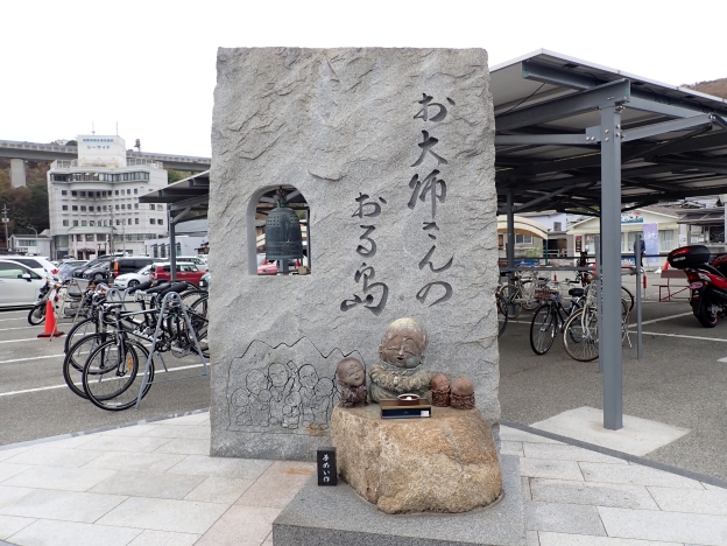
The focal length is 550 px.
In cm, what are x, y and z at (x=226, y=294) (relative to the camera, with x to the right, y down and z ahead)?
(-106, 17, 422)

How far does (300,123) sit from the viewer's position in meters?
4.09

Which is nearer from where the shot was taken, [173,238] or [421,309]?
[421,309]

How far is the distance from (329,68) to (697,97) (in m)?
4.28

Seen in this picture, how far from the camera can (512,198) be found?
11.5 meters

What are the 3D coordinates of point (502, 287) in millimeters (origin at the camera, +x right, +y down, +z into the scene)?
(2823, 296, 11084)

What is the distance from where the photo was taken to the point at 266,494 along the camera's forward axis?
3.53 meters

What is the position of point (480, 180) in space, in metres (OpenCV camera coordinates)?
(0.83, -0.66, 3.89)

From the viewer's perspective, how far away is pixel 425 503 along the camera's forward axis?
286cm

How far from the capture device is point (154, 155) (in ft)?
241

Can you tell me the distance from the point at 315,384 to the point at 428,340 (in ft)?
3.04

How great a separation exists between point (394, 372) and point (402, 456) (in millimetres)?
579

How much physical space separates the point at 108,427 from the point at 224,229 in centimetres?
232

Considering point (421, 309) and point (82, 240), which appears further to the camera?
point (82, 240)

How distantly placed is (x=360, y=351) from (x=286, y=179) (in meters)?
1.41

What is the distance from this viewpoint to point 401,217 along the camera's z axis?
3.98 m

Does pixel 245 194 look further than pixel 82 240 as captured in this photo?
No

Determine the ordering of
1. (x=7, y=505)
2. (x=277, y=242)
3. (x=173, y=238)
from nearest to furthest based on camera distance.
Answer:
(x=7, y=505)
(x=277, y=242)
(x=173, y=238)

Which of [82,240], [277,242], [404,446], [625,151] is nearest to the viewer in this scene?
[404,446]

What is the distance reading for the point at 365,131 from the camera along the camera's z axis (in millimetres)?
4008

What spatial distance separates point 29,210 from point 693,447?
7952 centimetres

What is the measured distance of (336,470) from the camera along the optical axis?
321 centimetres

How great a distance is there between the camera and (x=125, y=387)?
19.2 ft
